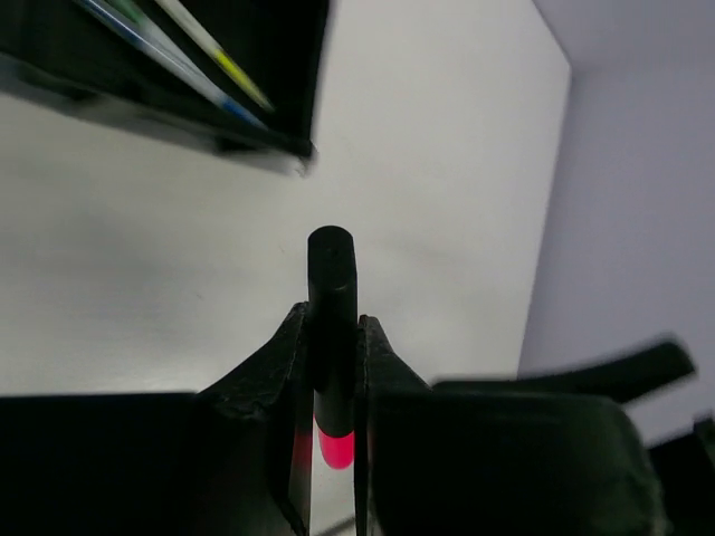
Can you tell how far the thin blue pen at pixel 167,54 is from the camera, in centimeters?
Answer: Estimated at 25.2 centimeters.
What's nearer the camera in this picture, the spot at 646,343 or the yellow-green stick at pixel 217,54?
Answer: the yellow-green stick at pixel 217,54
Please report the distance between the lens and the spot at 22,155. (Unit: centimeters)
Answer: 21.9 centimeters or so.
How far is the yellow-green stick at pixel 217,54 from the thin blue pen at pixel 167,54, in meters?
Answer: About 0.035 meters, straight-line.
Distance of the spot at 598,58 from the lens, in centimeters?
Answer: That's 74.9 centimeters.
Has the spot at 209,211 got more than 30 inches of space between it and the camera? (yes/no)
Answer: no
